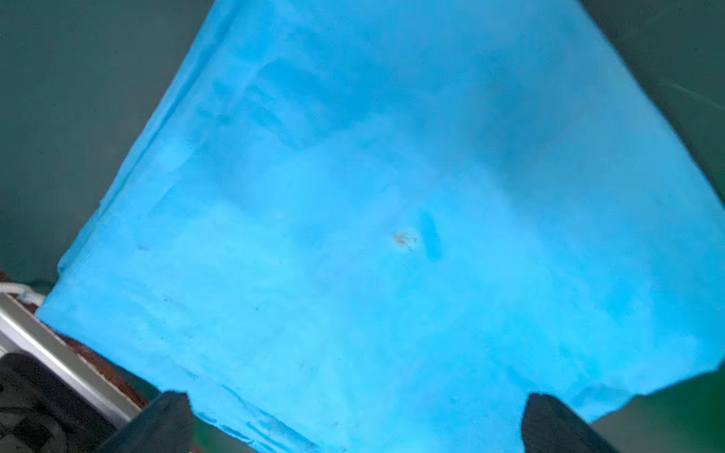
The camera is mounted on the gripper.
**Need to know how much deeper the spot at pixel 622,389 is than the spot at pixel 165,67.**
By about 0.9 inches.

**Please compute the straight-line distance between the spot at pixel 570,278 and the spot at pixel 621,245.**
I'd say 0.9 inches.

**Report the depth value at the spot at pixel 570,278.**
5.9 inches, roughly.

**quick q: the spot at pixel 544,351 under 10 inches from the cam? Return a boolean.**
True

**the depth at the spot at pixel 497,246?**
It's 5.8 inches away.

